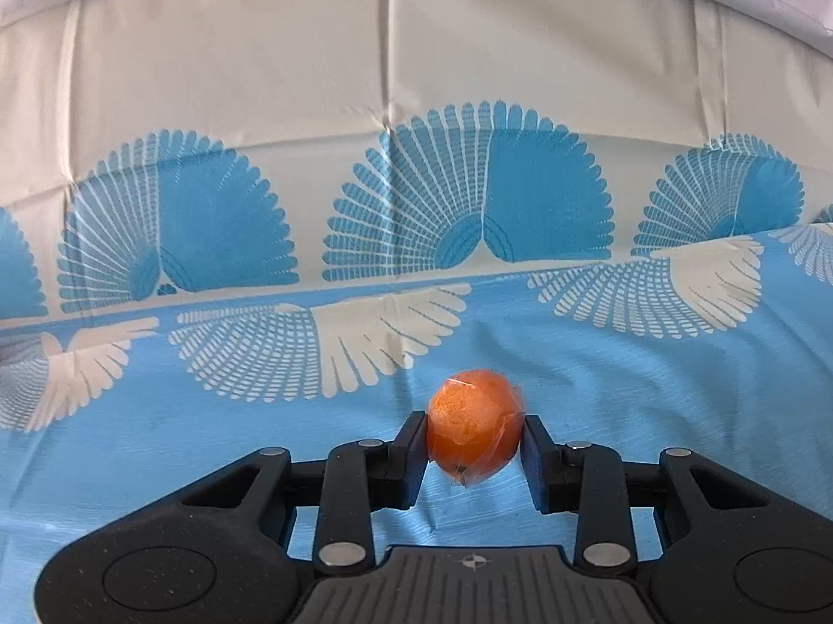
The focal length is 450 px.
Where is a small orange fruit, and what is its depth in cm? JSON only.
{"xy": [474, 416], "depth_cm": 12.8}
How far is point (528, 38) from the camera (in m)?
0.347
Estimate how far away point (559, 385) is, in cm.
28.3
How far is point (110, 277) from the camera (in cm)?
33.0
